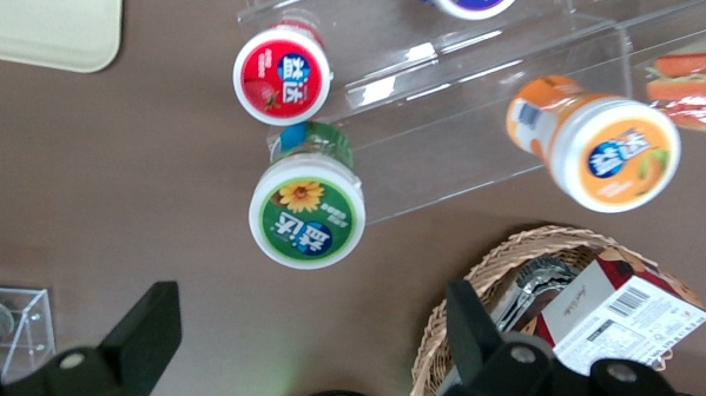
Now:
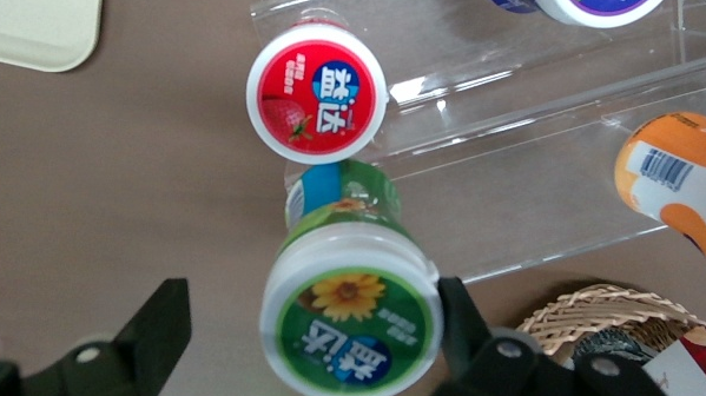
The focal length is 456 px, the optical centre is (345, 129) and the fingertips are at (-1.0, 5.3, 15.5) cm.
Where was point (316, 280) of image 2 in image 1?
[281, 186]
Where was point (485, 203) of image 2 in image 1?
[413, 150]
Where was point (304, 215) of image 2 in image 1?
[279, 156]
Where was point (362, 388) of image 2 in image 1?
[315, 257]
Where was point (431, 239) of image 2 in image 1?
[377, 179]
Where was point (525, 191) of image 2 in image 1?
[443, 140]
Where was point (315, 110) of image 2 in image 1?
[281, 87]
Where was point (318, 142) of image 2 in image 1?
[285, 109]
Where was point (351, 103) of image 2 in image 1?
[305, 81]
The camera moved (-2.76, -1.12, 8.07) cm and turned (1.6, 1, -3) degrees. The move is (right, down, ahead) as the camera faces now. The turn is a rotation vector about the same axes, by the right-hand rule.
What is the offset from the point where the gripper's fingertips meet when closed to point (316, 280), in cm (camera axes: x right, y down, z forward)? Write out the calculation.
Match in image 1: (281, 186)
Lens distortion: small
Without the rotation = (281, 186) rotated by (-1.6, -1, 3) degrees = (269, 195)
Shift in y = 195 - 280 = -85 px
Pixels from centre = 195 - 129 = 66 px
Depth = (focal length * move down - pixels from centre * move ahead) / shift = (456 * (-1.12) - 66 * 8.07) / (-85) = (-510.72 - 532.62) / (-85) = -1043.34 / (-85) = 12.3 cm
Right of the camera = (x - centre x) * depth / focal length = (316 - 345) * 12.3 / 456 = -0.8 cm
Down from the camera = (y - centre y) * depth / focal length = (280 - 129) * 12.3 / 456 = 4.1 cm
Offset = (right, down, depth) - fingertips = (-0.8, 4.1, 12.3) - (-1.0, 5.3, 15.5) = (0.2, -1.2, -3.2) cm
Between the fingers? maybe
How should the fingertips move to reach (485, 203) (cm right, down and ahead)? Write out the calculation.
Match in image 1: (413, 150)
Lens distortion: small
Without the rotation = (413, 150) rotated by (-1.6, -1, 3) degrees = (403, 166)
Shift in x = 403 - 485 = -82 px
Pixels from centre = 403 - 345 = 58 px
Depth = (focal length * move right - pixels from centre * move ahead) / shift = (456 * (-2.76) - 58 * 8.07) / (-82) = (-1258.56 - 468.06) / (-82) = -1726.62 / (-82) = 21.1 cm
Right of the camera = (x - centre x) * depth / focal length = (485 - 345) * 21.1 / 456 = 6.5 cm
Down from the camera = (y - centre y) * depth / focal length = (203 - 129) * 21.1 / 456 = 3.4 cm
Offset = (right, down, depth) - fingertips = (6.5, 3.4, 21.1) - (-1.0, 5.3, 15.5) = (7.5, -1.9, 5.6) cm
Between the fingers? no
